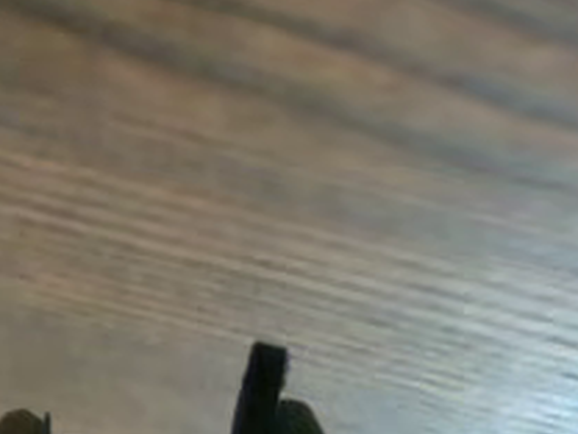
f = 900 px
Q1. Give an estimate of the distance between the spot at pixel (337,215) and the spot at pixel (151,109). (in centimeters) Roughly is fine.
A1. 3

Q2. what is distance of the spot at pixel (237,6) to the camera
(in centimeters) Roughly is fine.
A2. 13

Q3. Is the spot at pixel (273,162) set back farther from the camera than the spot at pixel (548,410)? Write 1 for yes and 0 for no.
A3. 0

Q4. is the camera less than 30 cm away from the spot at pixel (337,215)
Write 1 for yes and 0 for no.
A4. 1

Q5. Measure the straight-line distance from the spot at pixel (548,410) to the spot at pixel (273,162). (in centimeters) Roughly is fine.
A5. 6

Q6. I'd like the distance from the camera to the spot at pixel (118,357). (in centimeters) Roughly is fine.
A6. 14

